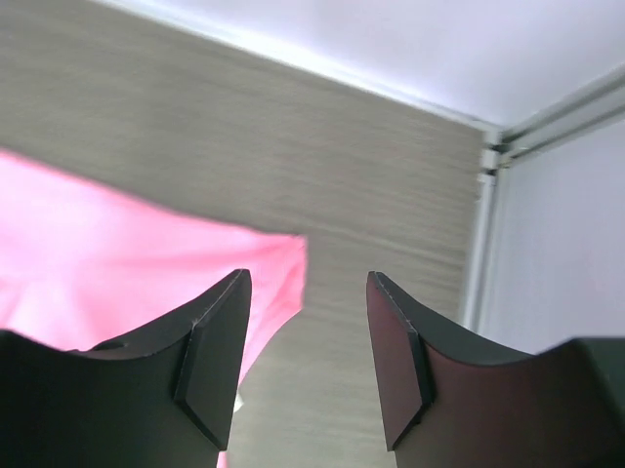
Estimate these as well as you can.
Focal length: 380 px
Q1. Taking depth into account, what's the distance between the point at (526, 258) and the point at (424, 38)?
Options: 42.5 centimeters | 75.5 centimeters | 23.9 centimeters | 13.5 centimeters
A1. 23.9 centimeters

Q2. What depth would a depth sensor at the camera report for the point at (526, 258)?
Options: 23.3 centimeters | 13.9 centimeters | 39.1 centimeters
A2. 39.1 centimeters

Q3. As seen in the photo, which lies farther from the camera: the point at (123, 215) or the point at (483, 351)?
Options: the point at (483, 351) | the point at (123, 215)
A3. the point at (123, 215)

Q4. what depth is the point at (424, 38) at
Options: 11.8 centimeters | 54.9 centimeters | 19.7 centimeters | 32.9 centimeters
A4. 32.9 centimeters

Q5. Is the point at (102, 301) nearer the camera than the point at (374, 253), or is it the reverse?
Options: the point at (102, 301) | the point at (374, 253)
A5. the point at (102, 301)

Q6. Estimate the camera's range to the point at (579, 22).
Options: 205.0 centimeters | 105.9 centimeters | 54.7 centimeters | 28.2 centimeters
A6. 28.2 centimeters

